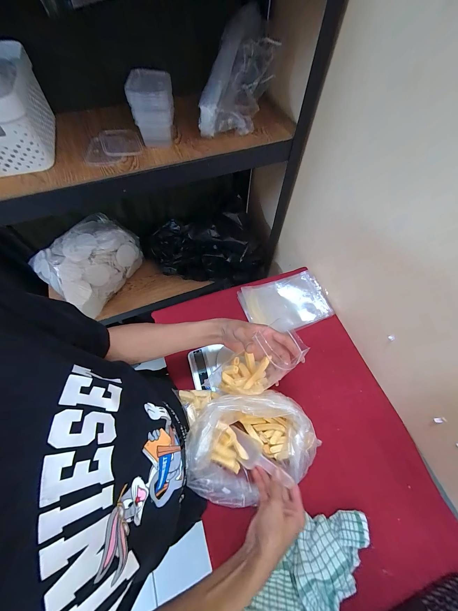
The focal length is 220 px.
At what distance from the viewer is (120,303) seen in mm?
884

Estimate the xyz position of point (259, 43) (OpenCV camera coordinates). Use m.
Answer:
(0.068, -0.574, 0.491)

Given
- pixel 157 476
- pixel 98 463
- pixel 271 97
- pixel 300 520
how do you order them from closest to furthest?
pixel 98 463, pixel 157 476, pixel 300 520, pixel 271 97

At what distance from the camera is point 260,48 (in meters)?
0.502

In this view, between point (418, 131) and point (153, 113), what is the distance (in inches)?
20.85

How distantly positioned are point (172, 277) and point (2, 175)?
55.6 cm

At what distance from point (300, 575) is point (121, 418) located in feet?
1.325

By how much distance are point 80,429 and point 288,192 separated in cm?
73.5

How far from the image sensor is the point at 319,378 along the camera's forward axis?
60.9cm

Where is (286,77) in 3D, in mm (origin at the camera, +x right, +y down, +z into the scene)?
(140, -552, 543)

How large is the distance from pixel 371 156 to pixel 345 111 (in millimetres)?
108

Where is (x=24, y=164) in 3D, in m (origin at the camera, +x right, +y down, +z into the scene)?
(-0.416, -0.286, 0.456)

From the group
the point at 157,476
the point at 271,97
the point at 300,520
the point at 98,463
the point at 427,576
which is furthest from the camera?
the point at 271,97

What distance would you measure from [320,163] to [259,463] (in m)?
0.721

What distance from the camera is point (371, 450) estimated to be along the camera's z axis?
53.5cm

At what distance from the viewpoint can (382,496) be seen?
485 mm

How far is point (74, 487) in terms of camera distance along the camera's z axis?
8.17 inches

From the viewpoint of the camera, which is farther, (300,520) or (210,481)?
(210,481)

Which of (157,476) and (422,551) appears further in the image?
(422,551)

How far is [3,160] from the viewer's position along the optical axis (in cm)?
43.9

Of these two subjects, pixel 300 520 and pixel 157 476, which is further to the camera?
pixel 300 520

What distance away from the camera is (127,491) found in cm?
27.4

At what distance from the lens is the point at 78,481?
0.214 m
